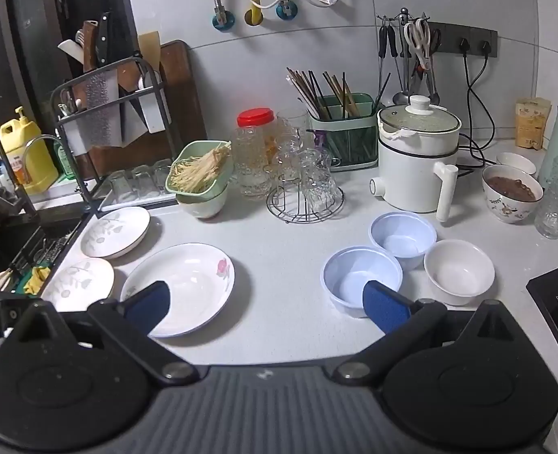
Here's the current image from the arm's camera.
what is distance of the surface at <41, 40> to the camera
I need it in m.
0.644 m.
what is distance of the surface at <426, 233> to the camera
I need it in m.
0.475 m.
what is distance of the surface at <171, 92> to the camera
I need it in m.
0.648 m.
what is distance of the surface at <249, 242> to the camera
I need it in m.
0.572 m.
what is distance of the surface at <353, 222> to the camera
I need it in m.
0.577 m.
